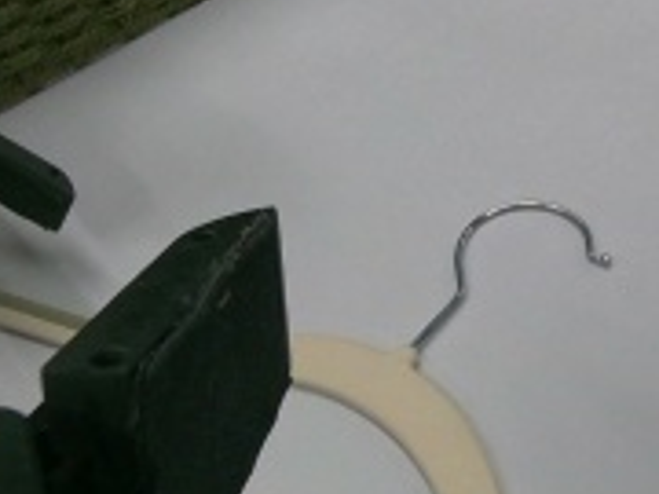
the surface at 100,31 further from lens than the surface at 313,371
(yes/no)
Yes.
Which sits further from the lens, the surface at 254,23 or the surface at 345,287? Answer in a sentence.
The surface at 254,23 is the farther one.
Which lies at the greater depth: the surface at 422,27 or the surface at 470,126? Tell me briefly.
The surface at 422,27, by depth.
